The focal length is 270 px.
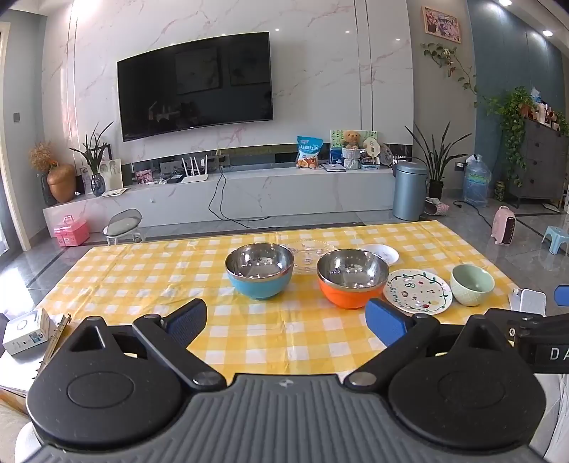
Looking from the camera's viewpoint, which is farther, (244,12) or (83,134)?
(83,134)

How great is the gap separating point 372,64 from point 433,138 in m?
0.847

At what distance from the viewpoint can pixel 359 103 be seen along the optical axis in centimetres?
188.1

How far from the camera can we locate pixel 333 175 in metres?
1.880

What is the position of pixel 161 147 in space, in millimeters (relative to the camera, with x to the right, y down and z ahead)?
(-1011, -735, 1904)

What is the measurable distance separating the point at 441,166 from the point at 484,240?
0.789 m

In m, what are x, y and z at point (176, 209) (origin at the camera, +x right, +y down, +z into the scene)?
(-0.827, -0.215, 1.886)

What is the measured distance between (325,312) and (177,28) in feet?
7.392

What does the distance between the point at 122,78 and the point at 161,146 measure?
2.292 ft

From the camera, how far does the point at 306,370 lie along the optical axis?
343mm

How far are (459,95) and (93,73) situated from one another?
3.326 meters

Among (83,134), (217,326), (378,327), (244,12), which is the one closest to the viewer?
(378,327)

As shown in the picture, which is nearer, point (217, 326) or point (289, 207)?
point (217, 326)

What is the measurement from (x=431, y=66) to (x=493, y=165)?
1254 mm

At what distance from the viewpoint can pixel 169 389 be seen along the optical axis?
54mm

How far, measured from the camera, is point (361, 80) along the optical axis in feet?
5.903

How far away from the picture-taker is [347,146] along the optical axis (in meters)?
1.967

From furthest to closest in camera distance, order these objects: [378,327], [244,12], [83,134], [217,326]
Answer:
[83,134], [244,12], [217,326], [378,327]

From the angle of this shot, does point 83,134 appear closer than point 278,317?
No

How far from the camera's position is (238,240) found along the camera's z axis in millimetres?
727

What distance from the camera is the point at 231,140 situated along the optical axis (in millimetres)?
1953

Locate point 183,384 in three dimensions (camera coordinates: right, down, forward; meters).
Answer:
(-0.028, 0.040, 0.060)

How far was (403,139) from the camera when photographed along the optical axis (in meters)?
2.010
